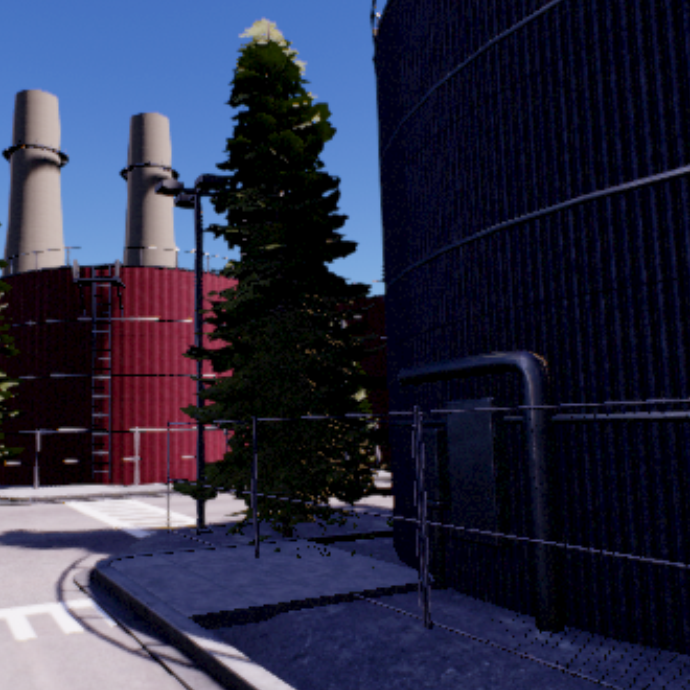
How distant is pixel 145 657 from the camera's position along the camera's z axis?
27.8ft

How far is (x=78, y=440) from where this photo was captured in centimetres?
3478

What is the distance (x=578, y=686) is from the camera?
7.70 m

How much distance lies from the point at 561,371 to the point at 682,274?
2.00m

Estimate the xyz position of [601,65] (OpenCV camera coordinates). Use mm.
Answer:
(3495, -3917, 10195)

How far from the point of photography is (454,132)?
1246cm

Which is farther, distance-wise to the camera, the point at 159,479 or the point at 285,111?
the point at 159,479

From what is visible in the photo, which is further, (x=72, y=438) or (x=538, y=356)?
(x=72, y=438)

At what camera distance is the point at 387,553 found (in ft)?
51.0

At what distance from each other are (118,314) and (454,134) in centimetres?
2778

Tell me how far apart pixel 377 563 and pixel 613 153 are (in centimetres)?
848

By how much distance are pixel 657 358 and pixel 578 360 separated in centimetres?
104

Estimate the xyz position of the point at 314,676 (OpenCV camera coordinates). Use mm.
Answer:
(-425, 4176, 8338)

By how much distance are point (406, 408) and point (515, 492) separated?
12.3ft

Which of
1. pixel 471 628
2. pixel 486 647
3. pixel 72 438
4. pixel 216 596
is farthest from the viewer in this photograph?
pixel 72 438

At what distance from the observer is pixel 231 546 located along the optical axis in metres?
15.3

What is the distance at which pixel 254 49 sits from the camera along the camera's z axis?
62.6 ft

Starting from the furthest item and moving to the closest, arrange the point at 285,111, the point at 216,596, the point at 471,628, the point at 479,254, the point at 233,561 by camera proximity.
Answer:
the point at 285,111
the point at 233,561
the point at 479,254
the point at 216,596
the point at 471,628

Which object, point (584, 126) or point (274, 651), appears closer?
point (274, 651)

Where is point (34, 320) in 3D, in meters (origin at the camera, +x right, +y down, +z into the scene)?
(-17.78, -1.38, 35.96)

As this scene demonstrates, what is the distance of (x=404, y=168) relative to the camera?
14.2 meters

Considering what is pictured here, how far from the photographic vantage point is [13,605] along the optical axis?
10.9m

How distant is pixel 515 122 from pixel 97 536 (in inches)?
596
